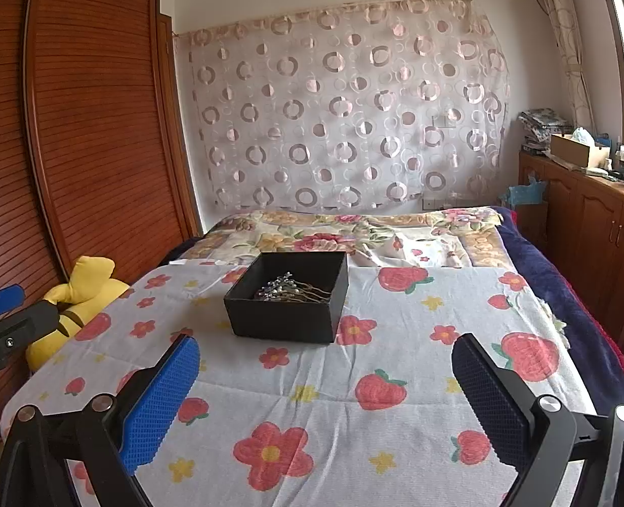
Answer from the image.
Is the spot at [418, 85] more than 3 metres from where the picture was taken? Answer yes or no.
No
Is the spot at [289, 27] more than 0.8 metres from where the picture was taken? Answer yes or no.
Yes
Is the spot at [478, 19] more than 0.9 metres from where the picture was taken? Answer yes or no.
Yes
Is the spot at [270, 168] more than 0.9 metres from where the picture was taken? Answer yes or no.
Yes
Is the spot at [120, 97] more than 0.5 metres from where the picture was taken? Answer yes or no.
Yes
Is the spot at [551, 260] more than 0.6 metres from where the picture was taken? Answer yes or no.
Yes
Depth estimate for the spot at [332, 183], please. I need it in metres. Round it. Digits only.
2.2
